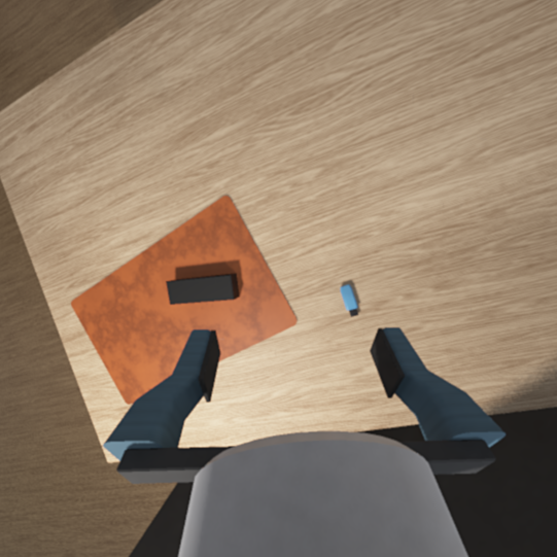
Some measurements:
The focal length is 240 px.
Of the spot at pixel (153, 530) and the block @ (203, 289), the one nearer the lens is the block @ (203, 289).
From where the picture was taken, the plug @ (349, 300) is about 36.1 centimeters away.
The camera is separated from the spot at pixel (134, 230) by 44.1 centimeters.
